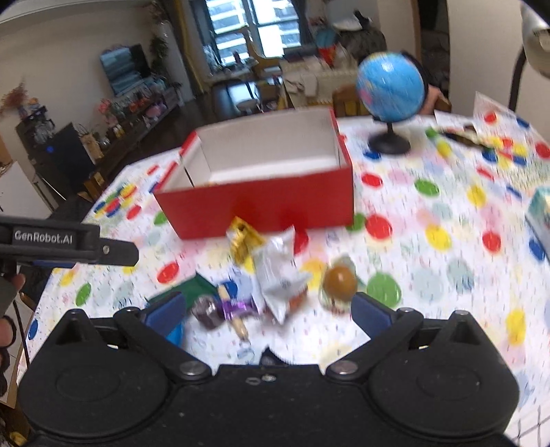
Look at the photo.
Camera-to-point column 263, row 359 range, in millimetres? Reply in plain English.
In this image, the depth of point column 263, row 359 is roughly 242 millimetres.

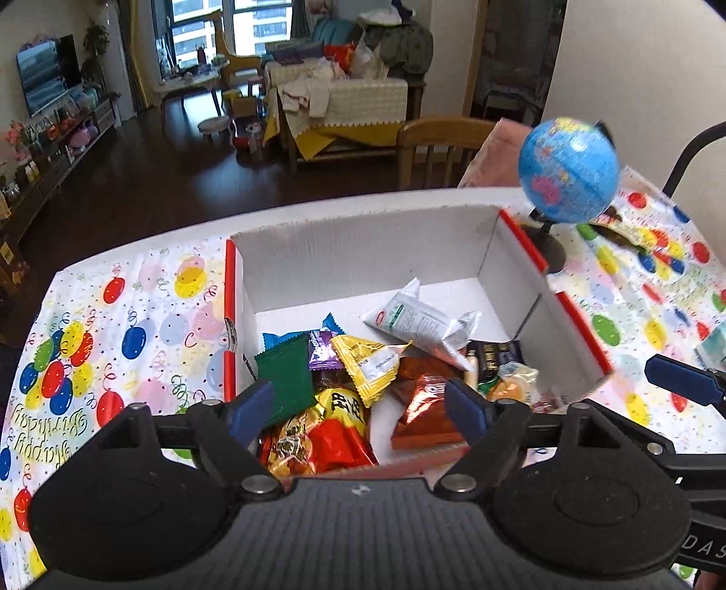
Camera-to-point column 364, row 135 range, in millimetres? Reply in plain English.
In this image, the depth of point column 364, row 135 is roughly 1787 millimetres.

